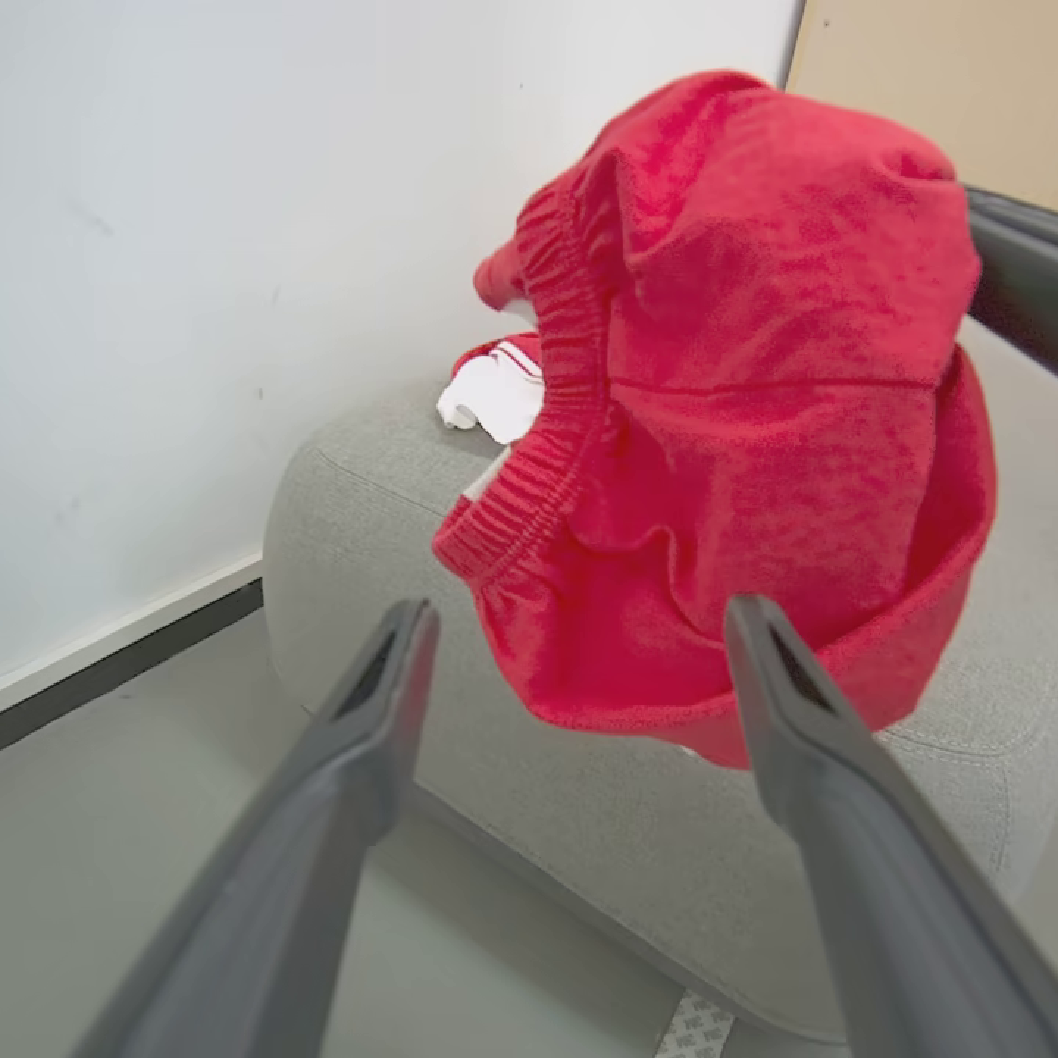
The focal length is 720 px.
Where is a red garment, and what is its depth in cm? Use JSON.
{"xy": [757, 457], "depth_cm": 13.3}
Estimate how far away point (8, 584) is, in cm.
59.8
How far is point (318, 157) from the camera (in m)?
0.68
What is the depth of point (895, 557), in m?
0.14
